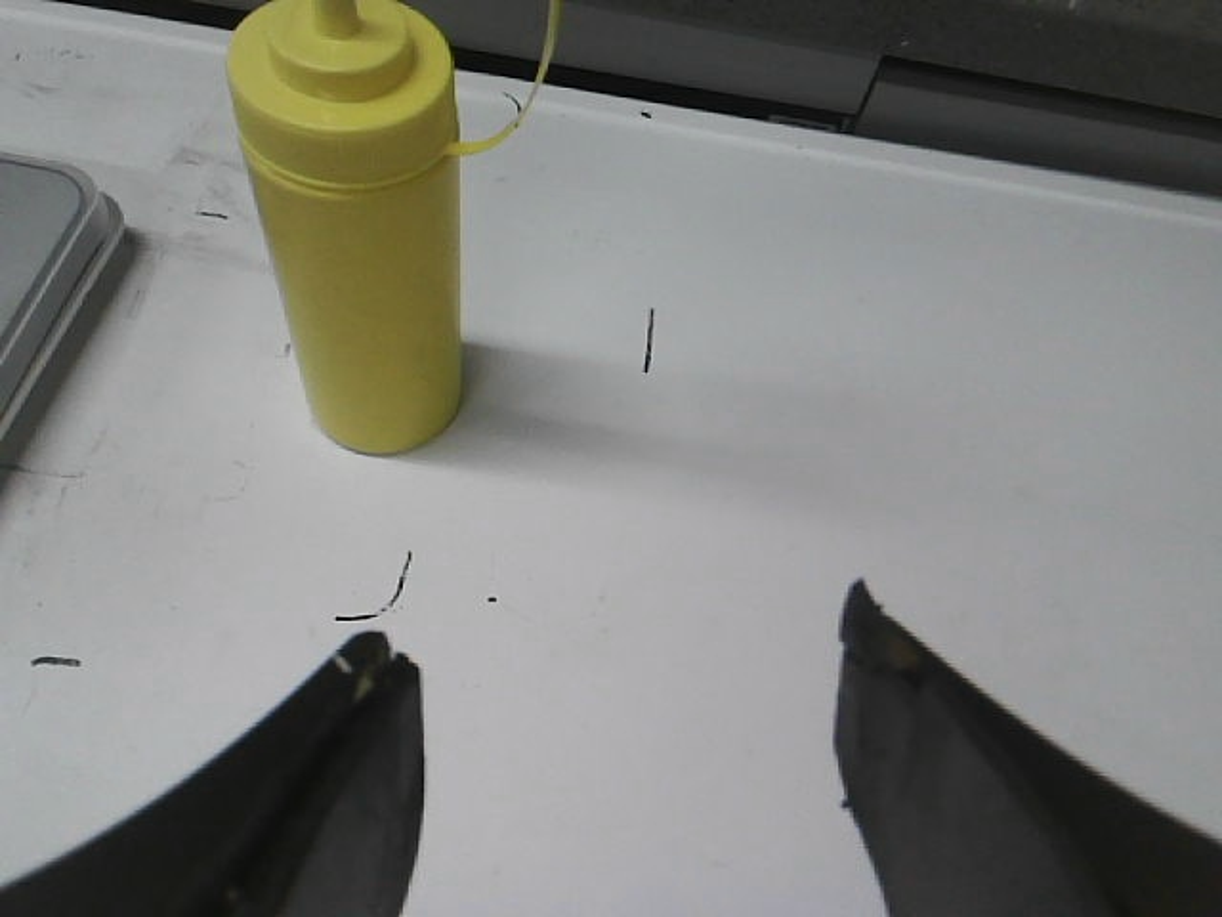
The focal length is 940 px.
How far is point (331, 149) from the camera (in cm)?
25.0
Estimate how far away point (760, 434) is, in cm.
41.3
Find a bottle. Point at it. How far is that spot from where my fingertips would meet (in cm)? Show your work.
Where the fingertips would meet: pixel (629, 694), depth: about 11.7 cm
Bottle: pixel (340, 85), depth: about 24.6 cm
Ahead = object depth - fingertip depth = 24.6 - 11.7 = 12.9 cm
Right of the fingertips: about -7.2 cm
Down from the fingertips: about -12.3 cm
Distance = sqrt(ahead^2 + right^2 + down^2) = sqrt(12.9^2 + (-7.2)^2 + (-12.3)^2) = 19.2 cm
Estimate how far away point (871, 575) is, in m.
0.382
